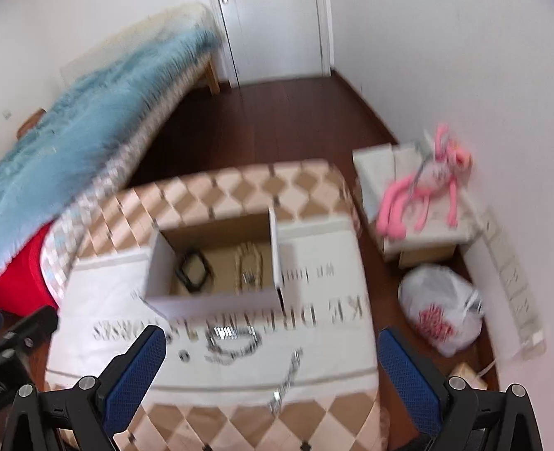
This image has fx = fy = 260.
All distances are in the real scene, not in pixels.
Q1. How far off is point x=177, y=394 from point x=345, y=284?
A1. Approximately 11.0 inches.

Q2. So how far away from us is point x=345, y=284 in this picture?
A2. Approximately 13.5 inches.

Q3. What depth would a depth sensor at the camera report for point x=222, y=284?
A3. Approximately 14.4 inches.

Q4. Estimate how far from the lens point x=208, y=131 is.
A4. Approximately 63.1 inches.

